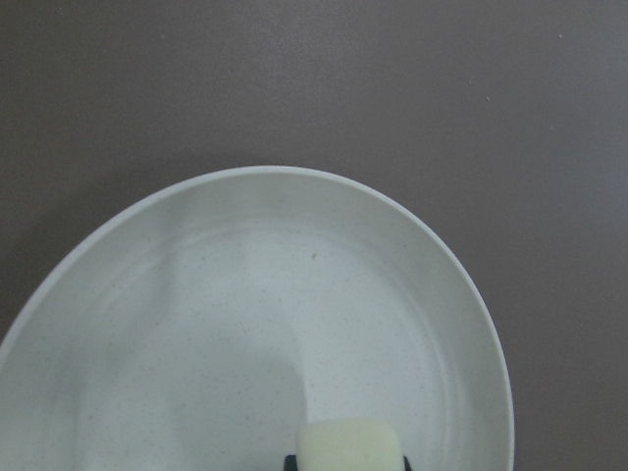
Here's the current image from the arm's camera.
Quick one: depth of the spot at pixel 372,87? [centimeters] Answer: It's about 23.1 cm away.
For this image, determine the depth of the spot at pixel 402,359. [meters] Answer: The depth is 0.205 m.
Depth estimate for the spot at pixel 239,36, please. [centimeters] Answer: Looks like 20.5 cm.
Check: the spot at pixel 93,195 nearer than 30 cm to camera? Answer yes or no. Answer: yes
